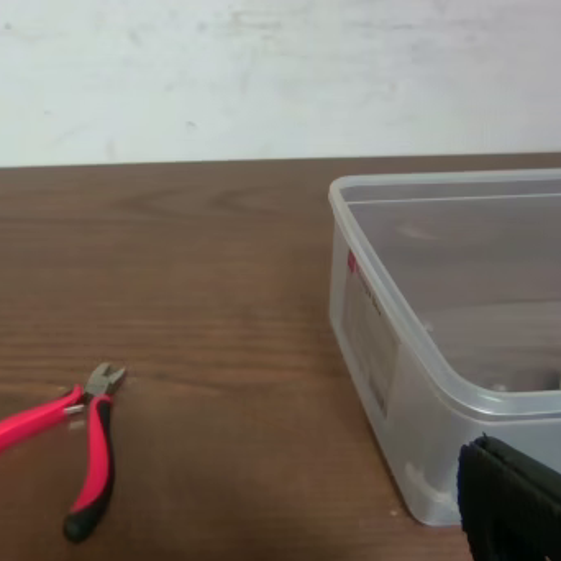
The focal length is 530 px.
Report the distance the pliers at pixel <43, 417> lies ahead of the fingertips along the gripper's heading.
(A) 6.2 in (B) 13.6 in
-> A
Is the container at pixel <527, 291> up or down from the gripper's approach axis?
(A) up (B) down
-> B
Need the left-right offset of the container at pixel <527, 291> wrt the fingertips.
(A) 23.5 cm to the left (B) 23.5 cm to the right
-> B
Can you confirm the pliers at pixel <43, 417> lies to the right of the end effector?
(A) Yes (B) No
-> B
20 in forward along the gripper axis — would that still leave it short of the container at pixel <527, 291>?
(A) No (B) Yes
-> A
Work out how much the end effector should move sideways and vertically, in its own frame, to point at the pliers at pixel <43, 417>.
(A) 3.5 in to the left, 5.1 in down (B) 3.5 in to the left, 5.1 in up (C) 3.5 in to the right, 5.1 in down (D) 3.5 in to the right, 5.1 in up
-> A
